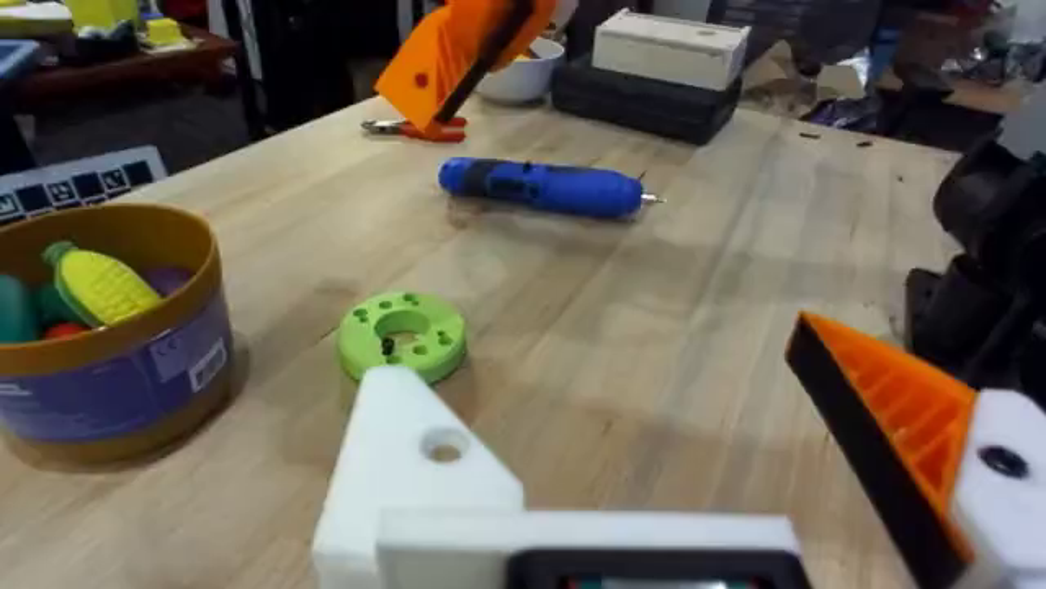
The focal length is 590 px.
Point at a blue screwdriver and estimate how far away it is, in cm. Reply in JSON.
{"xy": [579, 190], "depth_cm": 57.7}
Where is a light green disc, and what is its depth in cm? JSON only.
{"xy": [397, 316], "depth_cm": 42.9}
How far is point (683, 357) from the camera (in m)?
0.435
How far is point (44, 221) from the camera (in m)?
0.360
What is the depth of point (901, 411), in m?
0.148
